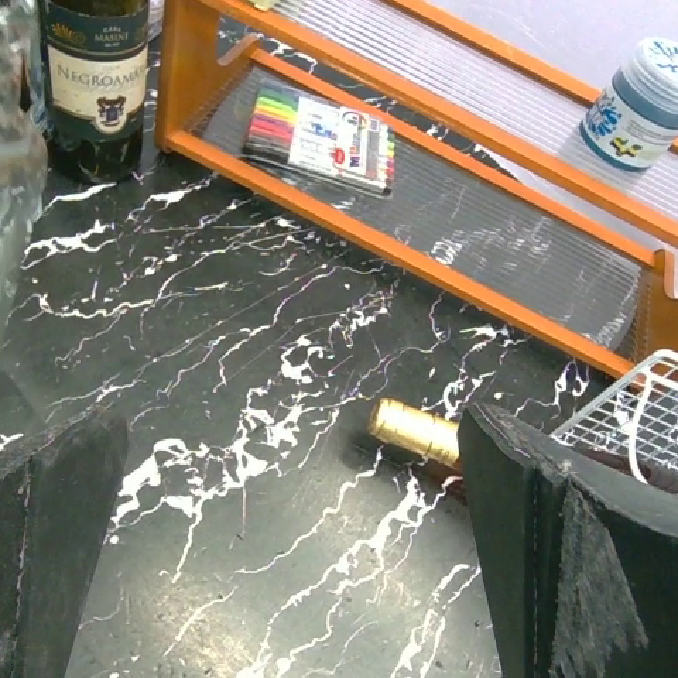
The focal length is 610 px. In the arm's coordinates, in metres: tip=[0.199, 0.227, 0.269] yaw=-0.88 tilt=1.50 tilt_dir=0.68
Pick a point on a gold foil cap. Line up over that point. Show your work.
Gold foil cap: at (406, 427)
Going straight down, the gripper lands at: (196, 630)
Offset right in the image ≈ 0.121 m
Offset up in the image ≈ 0.123 m
Image right, in the arm's axes = (cos(yaw), sin(yaw)) = (cos(-0.88), sin(-0.88)) = (0.637, -0.771)
Image up, in the arm's axes = (-sin(yaw), cos(yaw)) = (0.771, 0.637)
Move = offset right × image right + offset up × image up = 0.121 × (0.637, -0.771) + 0.123 × (0.771, 0.637) = (0.172, -0.015) m
Goal = tip + move = (0.199, 0.227) + (0.172, -0.015) = (0.371, 0.212) m
Length of the move = √(0.172² + (-0.015)²) = 0.173 m
Lined up before the move (within 0.02 m)? 0.173 ≥ 0.02, so no
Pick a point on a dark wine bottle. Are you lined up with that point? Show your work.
Dark wine bottle: at (93, 28)
Going straight down, the gripper lands at: (196, 630)
Offset right in the image ≈ -0.117 m
Offset up in the image ≈ 0.325 m
Image right, in the arm's axes = (cos(yaw), sin(yaw)) = (cos(-0.88), sin(-0.88)) = (0.637, -0.771)
Image up, in the arm's axes = (-sin(yaw), cos(yaw)) = (0.771, 0.637)
Move = offset right × image right + offset up × image up = -0.117 × (0.637, -0.771) + 0.325 × (0.771, 0.637) = (0.176, 0.297) m
Goal = tip + move = (0.199, 0.227) + (0.176, 0.297) = (0.375, 0.524) m
Length of the move = √(0.176² + 0.297²) = 0.345 m
Lined up (within 0.02 m)? 0.345 ≥ 0.02, so no
